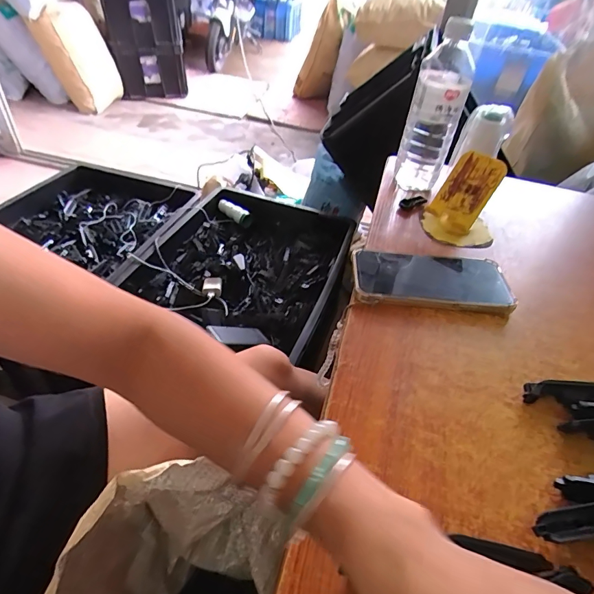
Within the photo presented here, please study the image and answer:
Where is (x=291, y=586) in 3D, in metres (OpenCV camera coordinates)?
(-0.003, 0.169, 0.236)

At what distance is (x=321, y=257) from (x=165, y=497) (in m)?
0.745

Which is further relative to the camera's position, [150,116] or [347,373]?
[150,116]

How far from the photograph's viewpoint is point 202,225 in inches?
42.10

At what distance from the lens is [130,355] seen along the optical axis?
248 mm

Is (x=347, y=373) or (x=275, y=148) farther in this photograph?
(x=275, y=148)

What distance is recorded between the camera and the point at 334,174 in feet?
3.608

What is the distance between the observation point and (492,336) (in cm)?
40.4

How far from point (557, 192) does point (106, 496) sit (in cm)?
75.5

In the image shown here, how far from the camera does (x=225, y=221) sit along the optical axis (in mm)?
1101

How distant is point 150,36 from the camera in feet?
7.715

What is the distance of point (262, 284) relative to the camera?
92.8 centimetres

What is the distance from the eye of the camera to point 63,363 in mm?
249

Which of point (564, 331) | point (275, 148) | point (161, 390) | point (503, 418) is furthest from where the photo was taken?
point (275, 148)

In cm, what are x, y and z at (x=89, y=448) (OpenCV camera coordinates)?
(-19.0, 13.9, 37.0)

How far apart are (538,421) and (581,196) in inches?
20.14

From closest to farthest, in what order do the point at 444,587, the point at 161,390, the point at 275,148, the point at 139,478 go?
the point at 444,587 < the point at 161,390 < the point at 139,478 < the point at 275,148

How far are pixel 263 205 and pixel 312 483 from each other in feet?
3.211

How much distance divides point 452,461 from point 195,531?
216 mm

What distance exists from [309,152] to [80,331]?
1.944 meters

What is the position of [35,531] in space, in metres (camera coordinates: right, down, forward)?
(-0.215, 0.193, 0.332)

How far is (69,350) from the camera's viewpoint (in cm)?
24.7

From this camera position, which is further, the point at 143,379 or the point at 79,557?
the point at 79,557
